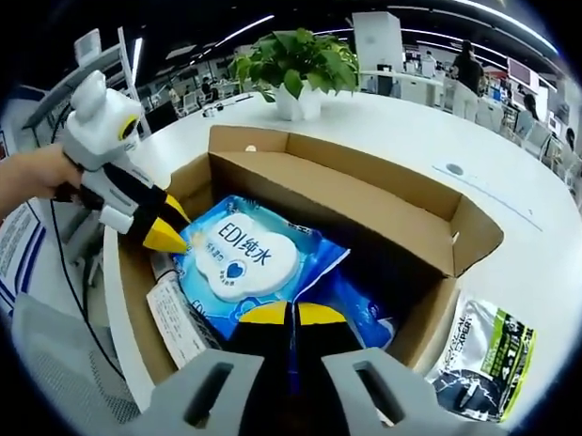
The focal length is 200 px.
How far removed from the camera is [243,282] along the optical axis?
139 millimetres

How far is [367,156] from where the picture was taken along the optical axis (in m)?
0.245

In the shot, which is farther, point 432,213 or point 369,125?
point 369,125

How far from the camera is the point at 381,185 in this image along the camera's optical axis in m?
0.240

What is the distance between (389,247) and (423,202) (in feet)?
0.488

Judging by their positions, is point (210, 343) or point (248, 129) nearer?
point (210, 343)

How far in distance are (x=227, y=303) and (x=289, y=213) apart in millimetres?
89

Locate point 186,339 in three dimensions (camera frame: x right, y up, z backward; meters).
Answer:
(-0.068, -0.080, -0.098)

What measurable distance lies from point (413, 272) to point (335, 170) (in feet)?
0.684

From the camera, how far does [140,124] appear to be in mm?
1533

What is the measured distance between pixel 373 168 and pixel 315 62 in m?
0.370

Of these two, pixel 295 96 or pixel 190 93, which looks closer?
pixel 295 96

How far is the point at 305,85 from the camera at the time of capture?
18.19 inches

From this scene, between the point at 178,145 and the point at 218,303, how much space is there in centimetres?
72.1

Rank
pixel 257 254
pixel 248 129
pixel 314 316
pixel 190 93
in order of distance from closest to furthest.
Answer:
pixel 314 316
pixel 257 254
pixel 248 129
pixel 190 93

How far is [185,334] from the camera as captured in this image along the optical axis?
0.101 meters

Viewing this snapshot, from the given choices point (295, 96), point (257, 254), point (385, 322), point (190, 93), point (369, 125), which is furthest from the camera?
point (190, 93)

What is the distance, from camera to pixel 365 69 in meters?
3.797

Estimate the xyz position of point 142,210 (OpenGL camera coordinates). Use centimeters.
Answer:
(-14.0, 0.7, -14.9)

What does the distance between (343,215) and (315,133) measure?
0.387 meters

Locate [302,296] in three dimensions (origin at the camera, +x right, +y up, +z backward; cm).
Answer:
(0.7, -4.9, -11.7)

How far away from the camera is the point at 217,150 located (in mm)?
256

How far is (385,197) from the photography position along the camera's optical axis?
20.3cm
